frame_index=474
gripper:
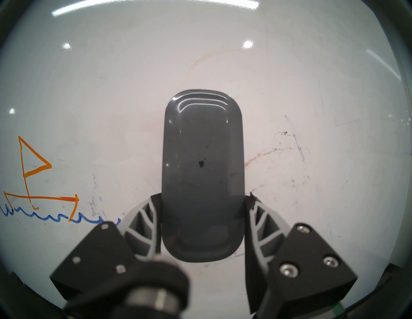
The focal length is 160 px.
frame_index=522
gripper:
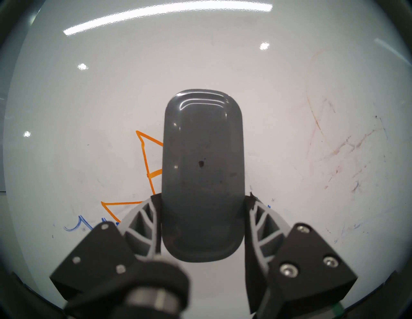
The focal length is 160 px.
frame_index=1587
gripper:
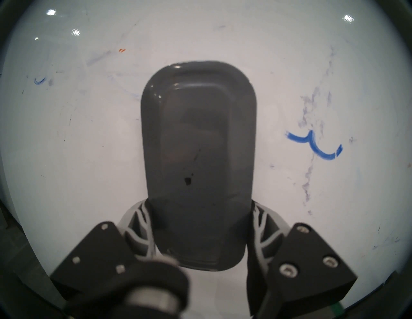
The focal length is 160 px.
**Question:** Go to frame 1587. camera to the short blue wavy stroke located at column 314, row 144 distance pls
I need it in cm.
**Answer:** The short blue wavy stroke located at column 314, row 144 has a depth from the camera of 8.9 centimeters.

